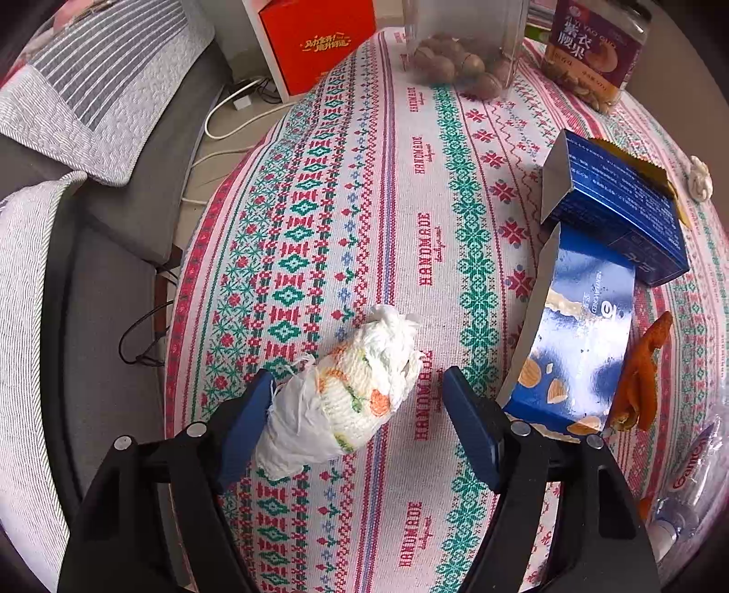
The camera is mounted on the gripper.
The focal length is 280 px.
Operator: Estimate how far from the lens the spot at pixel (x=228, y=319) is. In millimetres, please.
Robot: About 136 millimetres
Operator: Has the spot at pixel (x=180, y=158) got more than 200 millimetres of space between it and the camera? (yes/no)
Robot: Yes
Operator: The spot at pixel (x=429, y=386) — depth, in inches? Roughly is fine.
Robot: About 5 inches
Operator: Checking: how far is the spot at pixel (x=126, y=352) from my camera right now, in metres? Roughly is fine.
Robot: About 0.30 metres
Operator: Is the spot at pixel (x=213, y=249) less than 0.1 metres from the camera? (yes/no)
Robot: No
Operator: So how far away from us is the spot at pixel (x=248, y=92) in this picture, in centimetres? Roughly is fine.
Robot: About 59 centimetres
